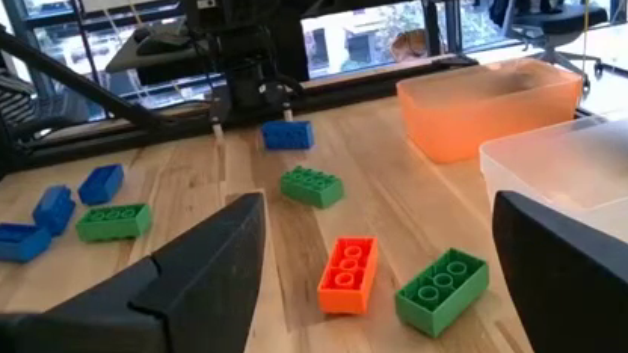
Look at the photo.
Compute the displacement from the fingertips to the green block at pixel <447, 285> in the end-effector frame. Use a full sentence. Using the gripper's own axes, the move from the fingertips to the green block at pixel <447, 285> is 0.063 m to the right, 0.158 m down and 0.172 m forward.
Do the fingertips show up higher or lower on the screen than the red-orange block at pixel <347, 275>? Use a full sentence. The fingertips are higher in the photo.
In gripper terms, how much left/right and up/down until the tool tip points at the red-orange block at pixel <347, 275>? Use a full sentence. Before approaching the red-orange block at pixel <347, 275>, the arm must first move 0.003 m to the left and 0.167 m down.
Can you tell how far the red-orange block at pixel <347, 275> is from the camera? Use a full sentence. The distance from the camera to the red-orange block at pixel <347, 275> is 0.352 m.
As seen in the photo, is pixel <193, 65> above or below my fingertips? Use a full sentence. In the photo, pixel <193, 65> is above the fingertips.
